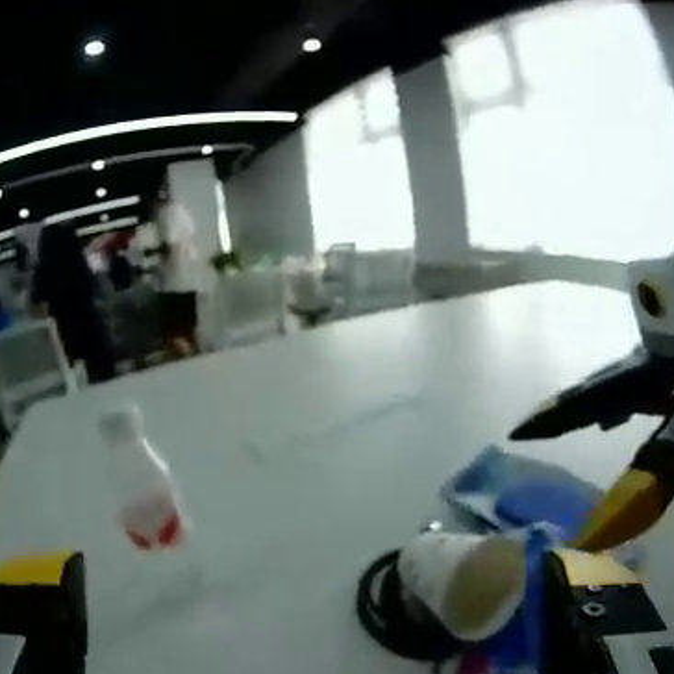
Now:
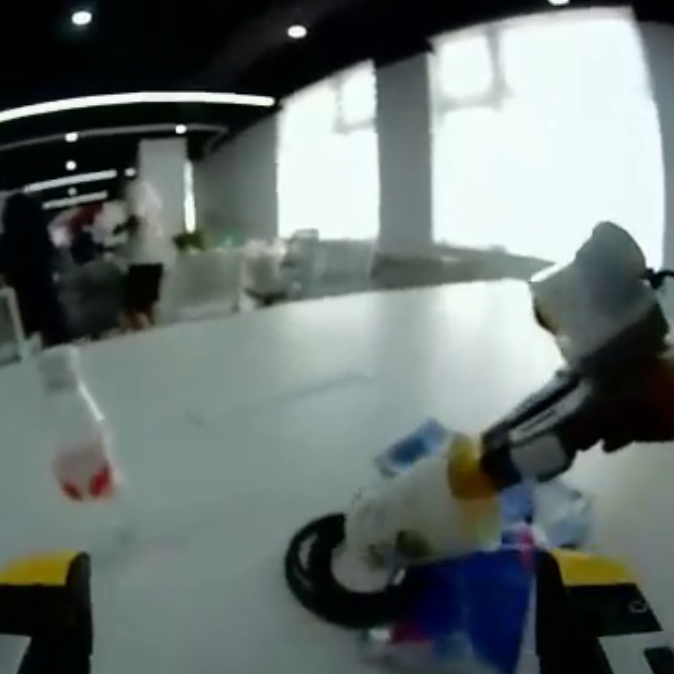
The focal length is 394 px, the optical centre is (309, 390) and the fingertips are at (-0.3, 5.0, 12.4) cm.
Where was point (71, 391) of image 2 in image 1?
[130, 442]
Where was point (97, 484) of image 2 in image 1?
[166, 533]
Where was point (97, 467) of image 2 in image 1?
[165, 518]
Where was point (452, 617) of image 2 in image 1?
[518, 645]
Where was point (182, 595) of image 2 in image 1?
[255, 636]
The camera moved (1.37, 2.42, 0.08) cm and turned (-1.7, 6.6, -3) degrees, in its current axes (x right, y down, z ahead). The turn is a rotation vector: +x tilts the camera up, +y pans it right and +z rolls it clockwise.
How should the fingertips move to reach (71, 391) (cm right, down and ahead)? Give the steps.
In image 1: (130, 442)
Lens distortion: too large to triangulate
Estimated depth ≈ 24.5 cm
Right of the camera ≈ -17.1 cm
Down from the camera ≈ 0.1 cm
Offset = (right, down, depth) - fingertips = (-17.1, 0.1, 24.5) - (-0.3, 5.0, 12.4) = (-16.8, -4.9, 12.1) cm
Would the fingertips close on that exact spot? no
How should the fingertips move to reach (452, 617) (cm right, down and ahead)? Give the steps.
In image 1: (518, 645)
Lens distortion: too large to triangulate
Estimated depth ≈ 20.1 cm
Right of the camera ≈ 8.8 cm
Down from the camera ≈ 13.9 cm
Offset = (right, down, depth) - fingertips = (8.8, 13.9, 20.1) - (-0.3, 5.0, 12.4) = (9.1, 8.9, 7.7) cm
Would the fingertips close on that exact spot? no
